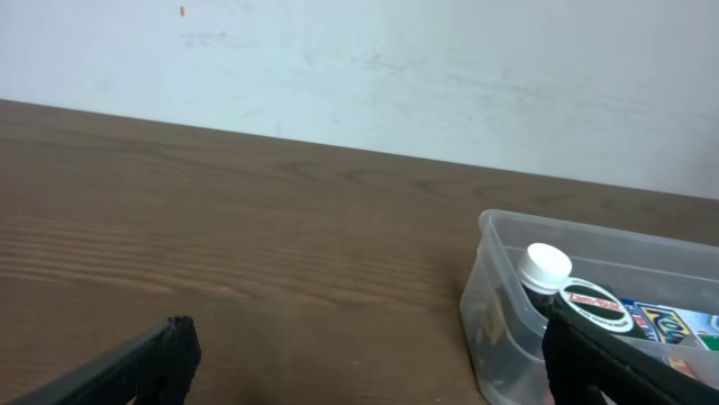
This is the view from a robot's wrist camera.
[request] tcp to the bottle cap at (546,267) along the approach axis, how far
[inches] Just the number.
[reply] 4.7
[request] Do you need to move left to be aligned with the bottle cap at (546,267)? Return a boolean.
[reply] false
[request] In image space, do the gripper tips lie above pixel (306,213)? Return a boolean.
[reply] false
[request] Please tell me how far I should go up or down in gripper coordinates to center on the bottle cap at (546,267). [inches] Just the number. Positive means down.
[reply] 2.6
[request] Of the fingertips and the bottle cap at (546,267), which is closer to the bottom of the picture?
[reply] the fingertips
